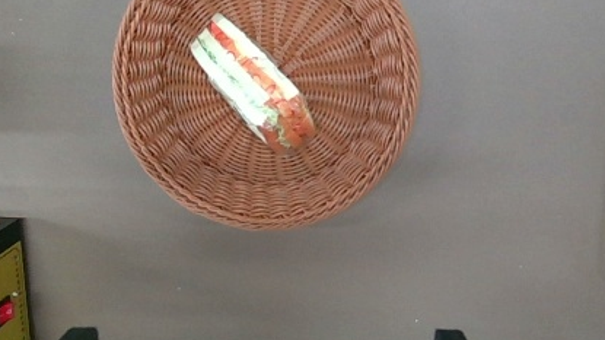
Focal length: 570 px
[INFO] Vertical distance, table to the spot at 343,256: 0 mm
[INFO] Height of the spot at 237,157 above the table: 16 mm
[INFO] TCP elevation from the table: 449 mm
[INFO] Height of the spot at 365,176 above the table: 52 mm
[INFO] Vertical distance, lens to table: 598 mm
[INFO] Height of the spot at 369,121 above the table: 22 mm
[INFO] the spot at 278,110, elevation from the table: 126 mm
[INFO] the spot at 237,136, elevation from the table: 16 mm
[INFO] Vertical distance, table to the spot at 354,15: 16 mm
